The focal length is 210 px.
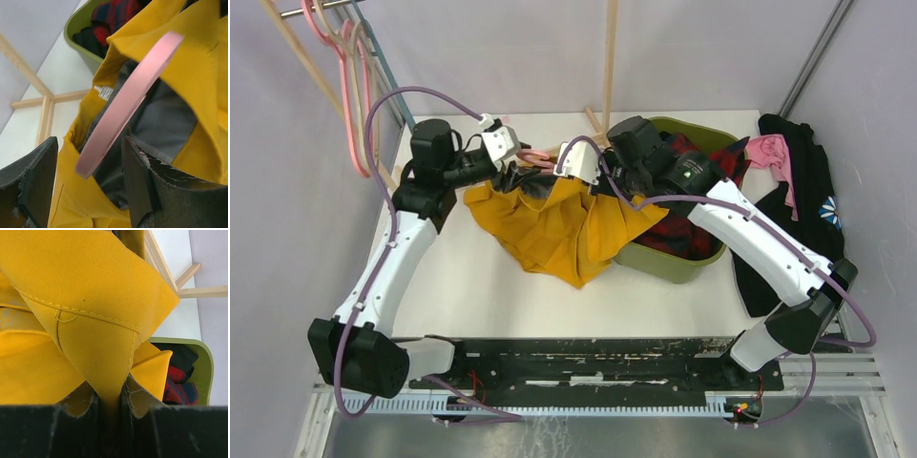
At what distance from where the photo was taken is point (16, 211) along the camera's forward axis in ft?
0.20

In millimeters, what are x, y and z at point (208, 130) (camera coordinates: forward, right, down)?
(146, 63, 11)

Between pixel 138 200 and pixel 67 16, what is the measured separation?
2.556 ft

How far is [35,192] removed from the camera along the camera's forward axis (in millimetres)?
82

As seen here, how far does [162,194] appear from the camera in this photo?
2.57 inches

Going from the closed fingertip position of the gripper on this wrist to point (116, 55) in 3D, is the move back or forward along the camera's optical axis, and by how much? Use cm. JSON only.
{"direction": "forward", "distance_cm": 10.6}

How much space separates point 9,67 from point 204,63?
558 mm

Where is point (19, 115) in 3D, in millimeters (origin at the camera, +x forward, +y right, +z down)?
(589, -285, 5)

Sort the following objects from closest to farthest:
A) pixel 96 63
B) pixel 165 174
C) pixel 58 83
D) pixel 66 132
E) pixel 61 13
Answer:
1. pixel 165 174
2. pixel 96 63
3. pixel 66 132
4. pixel 58 83
5. pixel 61 13

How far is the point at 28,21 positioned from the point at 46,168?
0.61 metres

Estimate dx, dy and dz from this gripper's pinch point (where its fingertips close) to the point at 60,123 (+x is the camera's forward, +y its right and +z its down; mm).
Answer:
(391, -126, 7)

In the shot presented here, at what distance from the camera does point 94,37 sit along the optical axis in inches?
17.71

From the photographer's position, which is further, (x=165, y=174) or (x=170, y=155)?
(x=170, y=155)

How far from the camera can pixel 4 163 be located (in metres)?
0.52

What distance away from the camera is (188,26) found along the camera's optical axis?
15.1 cm

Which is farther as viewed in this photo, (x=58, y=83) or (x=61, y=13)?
(x=61, y=13)

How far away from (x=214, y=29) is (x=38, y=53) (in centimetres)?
60.8

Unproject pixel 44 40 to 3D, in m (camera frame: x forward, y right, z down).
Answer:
(0.662, -0.235, -0.245)

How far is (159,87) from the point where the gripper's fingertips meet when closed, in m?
0.08

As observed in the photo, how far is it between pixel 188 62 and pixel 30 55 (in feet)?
1.94

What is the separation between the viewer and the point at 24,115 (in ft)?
1.92

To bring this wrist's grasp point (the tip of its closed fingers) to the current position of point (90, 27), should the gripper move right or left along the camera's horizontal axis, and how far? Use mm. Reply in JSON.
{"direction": "left", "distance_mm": 41}

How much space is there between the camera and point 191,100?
0.14 m

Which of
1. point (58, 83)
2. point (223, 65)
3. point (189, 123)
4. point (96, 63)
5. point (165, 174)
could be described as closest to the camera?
point (165, 174)

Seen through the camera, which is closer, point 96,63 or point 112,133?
point 112,133

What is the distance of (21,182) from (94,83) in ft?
0.89

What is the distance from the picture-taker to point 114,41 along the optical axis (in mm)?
199
